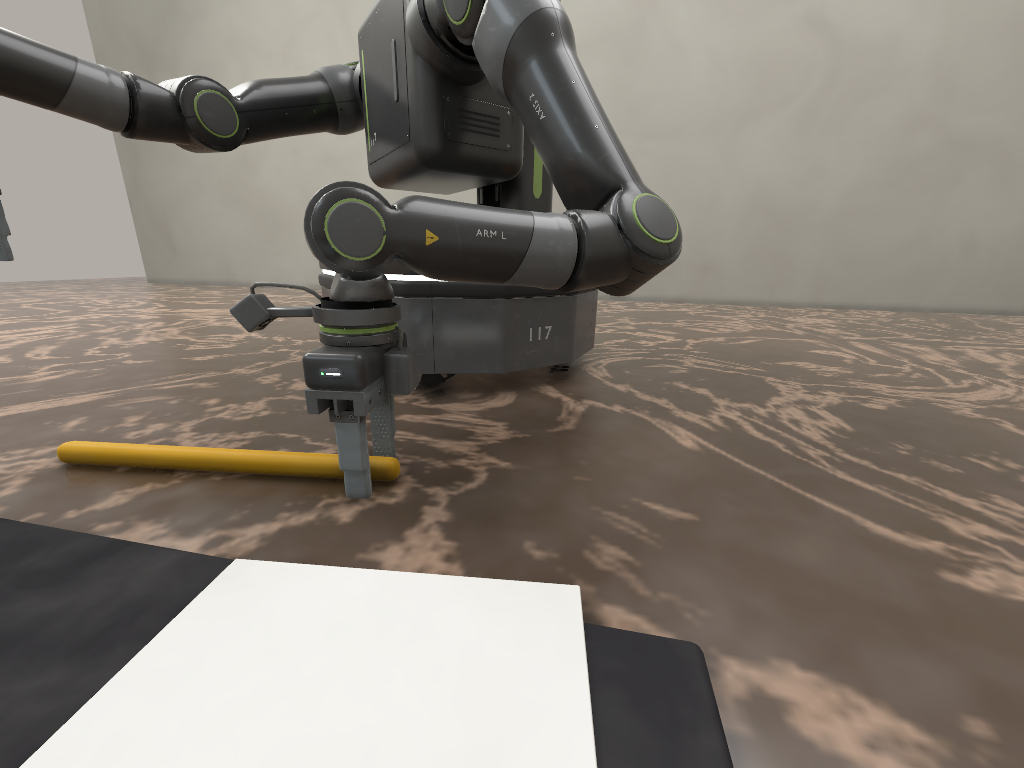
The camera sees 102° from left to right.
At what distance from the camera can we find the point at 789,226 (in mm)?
1863

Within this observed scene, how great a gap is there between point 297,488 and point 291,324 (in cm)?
100.4

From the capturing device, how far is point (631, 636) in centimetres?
21.9

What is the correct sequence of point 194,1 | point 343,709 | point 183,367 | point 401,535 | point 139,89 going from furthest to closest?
point 194,1 > point 183,367 > point 139,89 > point 401,535 > point 343,709

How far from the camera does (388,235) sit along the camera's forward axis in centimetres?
30.9

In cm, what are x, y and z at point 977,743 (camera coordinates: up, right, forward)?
(-16.0, 20.8, 18.4)

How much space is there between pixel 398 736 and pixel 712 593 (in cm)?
20.0

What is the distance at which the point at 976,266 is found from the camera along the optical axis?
1770 mm

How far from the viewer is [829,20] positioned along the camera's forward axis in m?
1.64

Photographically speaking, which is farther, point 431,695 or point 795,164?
point 795,164

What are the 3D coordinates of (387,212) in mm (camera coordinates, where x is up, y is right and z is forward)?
(128, -93, 307)

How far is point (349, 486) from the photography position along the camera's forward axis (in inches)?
13.94

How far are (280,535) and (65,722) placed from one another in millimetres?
141

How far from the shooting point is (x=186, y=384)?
0.66m

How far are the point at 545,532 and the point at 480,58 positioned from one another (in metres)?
0.53

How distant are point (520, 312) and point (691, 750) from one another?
51.6cm

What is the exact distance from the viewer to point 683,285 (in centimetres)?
201.9

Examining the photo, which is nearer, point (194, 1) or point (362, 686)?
point (362, 686)

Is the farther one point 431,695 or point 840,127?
point 840,127

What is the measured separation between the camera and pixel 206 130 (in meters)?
0.59

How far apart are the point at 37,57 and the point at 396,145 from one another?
1.286 ft

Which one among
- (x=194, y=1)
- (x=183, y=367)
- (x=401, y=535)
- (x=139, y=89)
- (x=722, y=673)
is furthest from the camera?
(x=194, y=1)

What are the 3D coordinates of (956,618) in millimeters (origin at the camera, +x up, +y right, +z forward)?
(-142, 268, 250)
